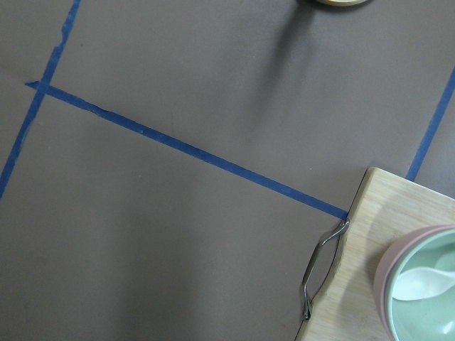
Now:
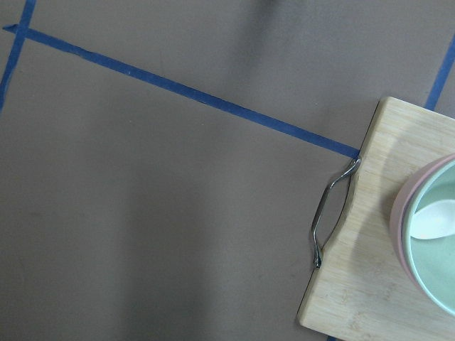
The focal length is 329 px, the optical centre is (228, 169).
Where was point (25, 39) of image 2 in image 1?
[45, 95]
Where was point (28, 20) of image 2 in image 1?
[50, 79]
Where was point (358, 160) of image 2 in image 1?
[347, 223]
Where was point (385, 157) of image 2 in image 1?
[371, 221]
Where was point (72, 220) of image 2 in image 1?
[77, 266]
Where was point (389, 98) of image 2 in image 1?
[376, 169]
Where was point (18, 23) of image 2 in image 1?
[39, 80]
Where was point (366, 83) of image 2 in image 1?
[356, 153]
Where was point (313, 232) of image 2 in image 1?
[303, 286]
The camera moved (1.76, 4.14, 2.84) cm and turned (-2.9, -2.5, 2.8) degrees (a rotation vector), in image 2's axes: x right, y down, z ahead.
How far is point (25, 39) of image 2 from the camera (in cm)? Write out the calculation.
Same point in image 1: (45, 95)
Lens distortion: small
Without the rotation = (45, 95) rotated by (2.9, 2.5, -2.8) degrees = (58, 88)
Disparity in y = 88 - 39 = 49 px
Pixels from centre = 88 - 169 = -81 px
Depth = (focal length * move down - pixels from centre * move ahead) / disparity = (329 * 4.14 - (-81) * 2.84) / 49 = (1362.06 - (-230.04)) / 49 = 1592.1 / 49 = 32.5 cm
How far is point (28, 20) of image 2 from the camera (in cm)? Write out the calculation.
Same point in image 1: (50, 79)
Lens distortion: small
Without the rotation = (50, 79) rotated by (2.9, 2.5, -2.8) degrees = (61, 72)
Disparity in y = 72 - 20 = 52 px
Pixels from centre = 72 - 169 = -97 px
Depth = (focal length * move down - pixels from centre * move ahead) / disparity = (329 * 4.14 - (-97) * 2.84) / 52 = (1362.06 - (-275.48)) / 52 = 1637.54 / 52 = 31.5 cm
